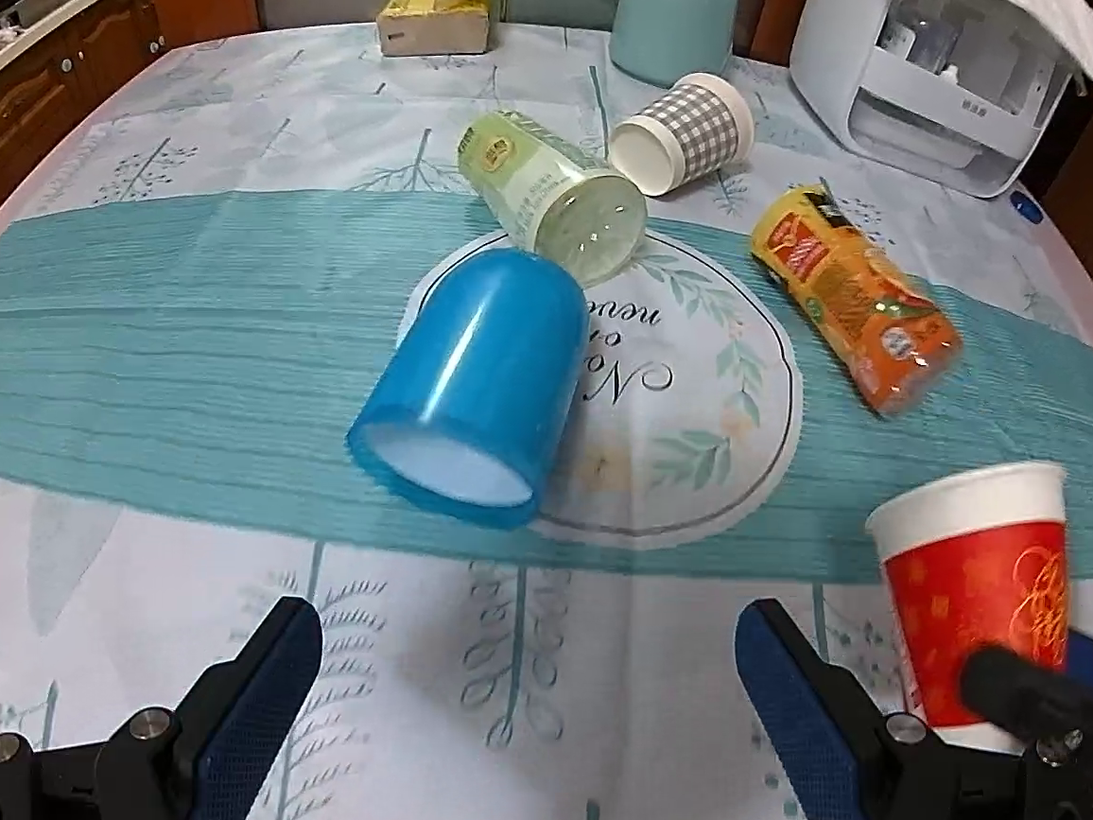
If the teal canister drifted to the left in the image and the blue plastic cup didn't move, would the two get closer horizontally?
yes
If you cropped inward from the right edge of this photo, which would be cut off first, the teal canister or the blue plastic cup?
the teal canister
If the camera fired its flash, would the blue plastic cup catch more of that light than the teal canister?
yes
